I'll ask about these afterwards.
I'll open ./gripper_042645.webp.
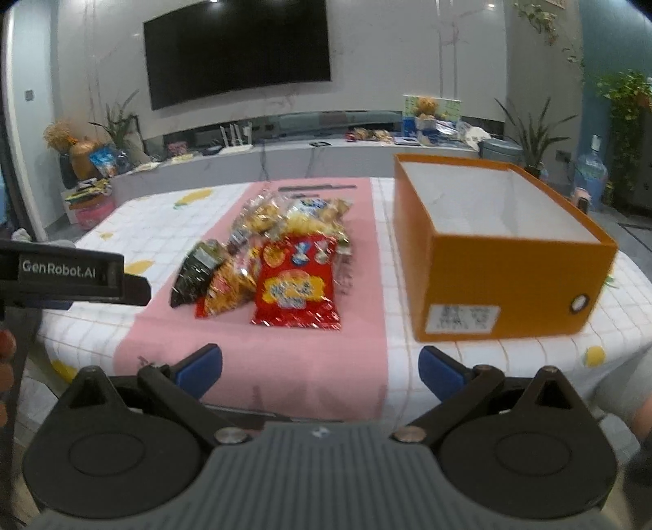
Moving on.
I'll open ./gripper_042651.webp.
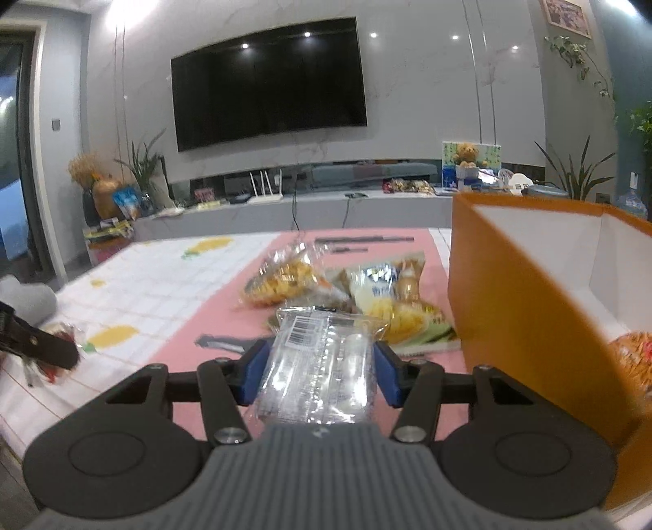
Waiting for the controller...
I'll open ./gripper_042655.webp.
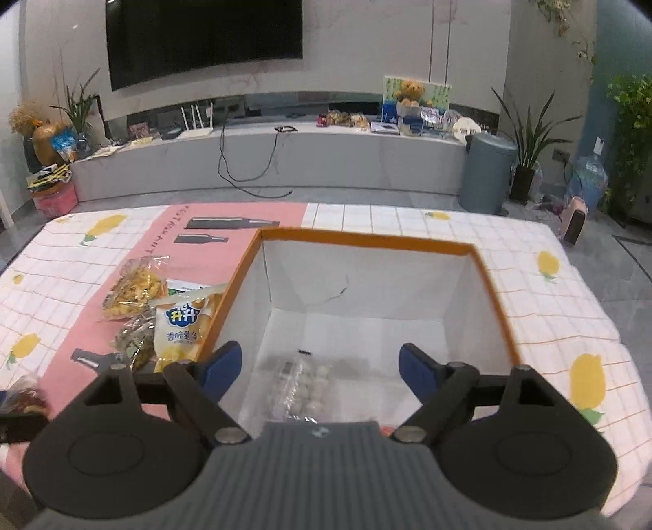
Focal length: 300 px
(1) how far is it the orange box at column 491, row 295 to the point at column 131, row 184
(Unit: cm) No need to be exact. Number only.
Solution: 194
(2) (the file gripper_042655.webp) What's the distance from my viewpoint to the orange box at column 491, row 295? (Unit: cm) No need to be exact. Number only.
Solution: 23
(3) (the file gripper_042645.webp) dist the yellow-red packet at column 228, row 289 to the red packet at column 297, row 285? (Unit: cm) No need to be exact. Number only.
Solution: 8
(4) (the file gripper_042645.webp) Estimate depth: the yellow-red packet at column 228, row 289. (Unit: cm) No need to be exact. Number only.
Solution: 33
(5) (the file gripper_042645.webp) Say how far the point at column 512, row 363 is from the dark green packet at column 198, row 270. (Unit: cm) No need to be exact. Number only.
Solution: 37
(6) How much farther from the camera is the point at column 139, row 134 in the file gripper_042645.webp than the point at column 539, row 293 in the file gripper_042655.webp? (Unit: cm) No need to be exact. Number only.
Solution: 140
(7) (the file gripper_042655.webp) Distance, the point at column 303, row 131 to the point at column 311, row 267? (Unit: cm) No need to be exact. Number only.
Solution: 133
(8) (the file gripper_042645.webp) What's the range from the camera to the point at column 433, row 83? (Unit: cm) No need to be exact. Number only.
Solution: 156
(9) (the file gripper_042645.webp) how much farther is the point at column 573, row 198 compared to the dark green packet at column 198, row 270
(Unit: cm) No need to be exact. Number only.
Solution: 93
